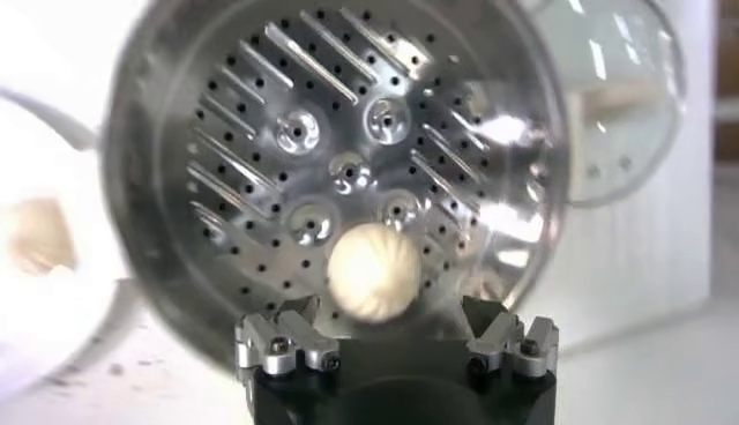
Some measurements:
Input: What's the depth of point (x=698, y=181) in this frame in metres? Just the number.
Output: 0.646
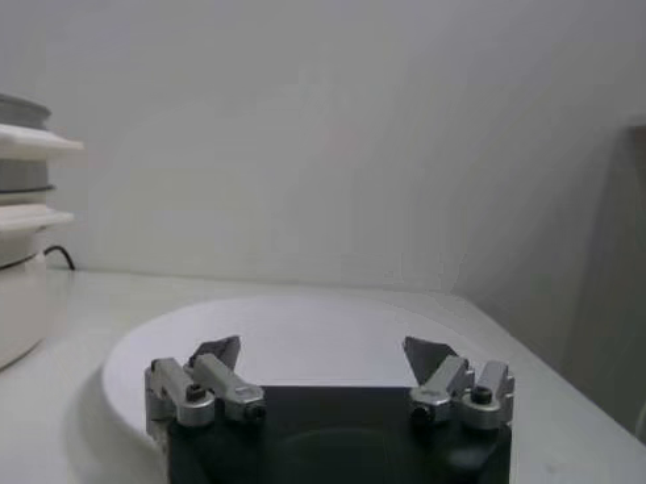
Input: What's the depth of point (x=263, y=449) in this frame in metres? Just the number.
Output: 0.126
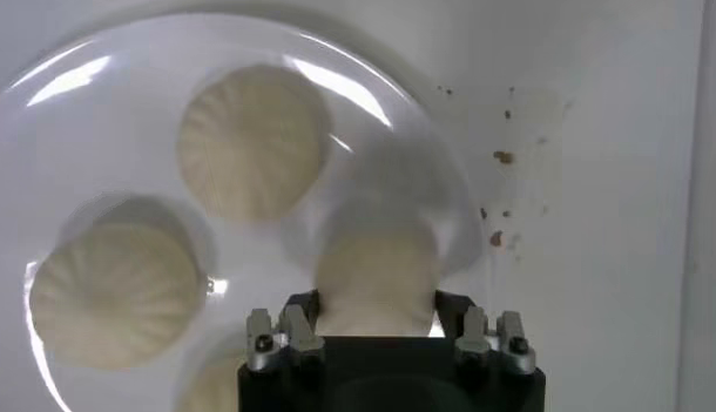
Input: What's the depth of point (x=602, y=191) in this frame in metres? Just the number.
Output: 0.283
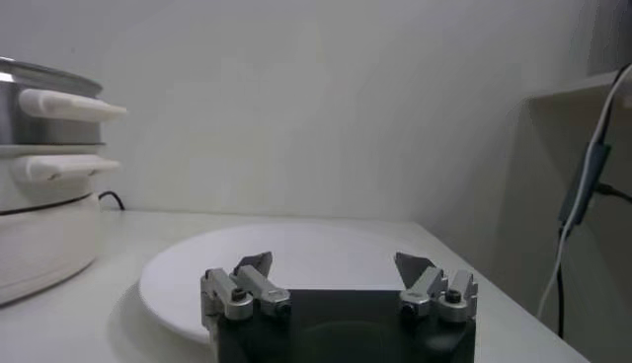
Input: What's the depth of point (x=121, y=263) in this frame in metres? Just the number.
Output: 0.402
